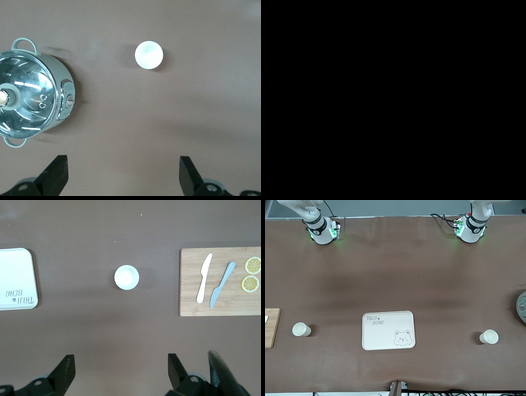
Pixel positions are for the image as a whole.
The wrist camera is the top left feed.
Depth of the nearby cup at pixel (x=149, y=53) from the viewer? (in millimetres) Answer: 538
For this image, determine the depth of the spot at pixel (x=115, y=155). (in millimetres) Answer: 652
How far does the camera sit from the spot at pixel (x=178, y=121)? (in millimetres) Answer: 619
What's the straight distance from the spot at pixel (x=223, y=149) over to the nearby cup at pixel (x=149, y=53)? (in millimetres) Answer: 397
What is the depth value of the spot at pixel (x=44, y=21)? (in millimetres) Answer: 620
